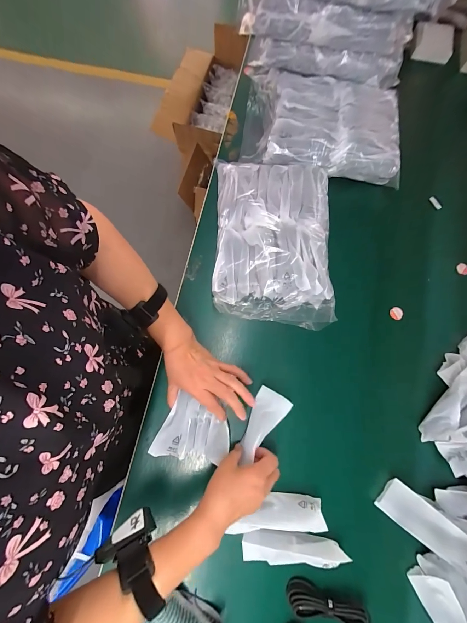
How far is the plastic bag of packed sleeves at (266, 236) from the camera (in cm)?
51.5
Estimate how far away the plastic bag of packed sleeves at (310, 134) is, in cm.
57.2
